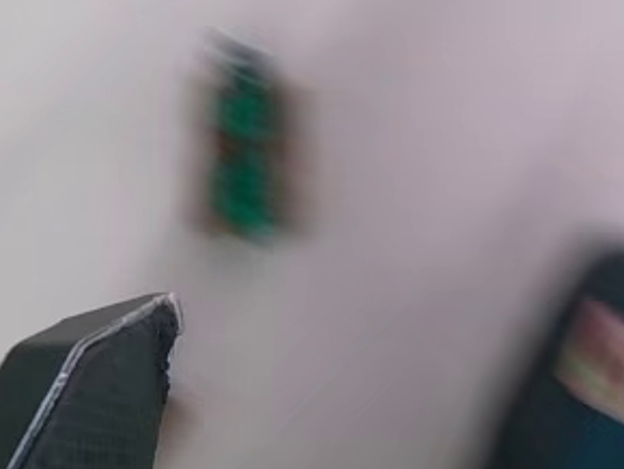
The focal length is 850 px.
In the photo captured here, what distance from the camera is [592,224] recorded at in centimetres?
21.2

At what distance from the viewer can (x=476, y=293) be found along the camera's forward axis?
20.7cm

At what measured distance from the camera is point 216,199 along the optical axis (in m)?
0.217

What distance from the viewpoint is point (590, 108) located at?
0.732ft

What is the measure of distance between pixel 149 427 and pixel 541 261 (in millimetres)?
136

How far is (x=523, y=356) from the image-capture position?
0.202 metres

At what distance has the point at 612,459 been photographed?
7.01 inches

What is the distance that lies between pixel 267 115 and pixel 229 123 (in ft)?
0.033

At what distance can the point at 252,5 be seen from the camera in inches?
9.18

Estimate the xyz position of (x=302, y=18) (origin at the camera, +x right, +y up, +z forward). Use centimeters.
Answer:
(-0.2, 5.8, 23.2)

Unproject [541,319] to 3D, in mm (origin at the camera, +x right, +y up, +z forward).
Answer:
(57, -21, 204)

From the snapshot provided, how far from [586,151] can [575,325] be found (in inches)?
2.01

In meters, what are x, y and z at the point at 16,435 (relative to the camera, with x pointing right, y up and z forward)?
(-0.023, -0.016, 0.070)

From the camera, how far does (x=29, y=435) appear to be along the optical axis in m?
0.069

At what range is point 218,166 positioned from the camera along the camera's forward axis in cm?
21.9

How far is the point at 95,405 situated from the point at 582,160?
6.67 inches
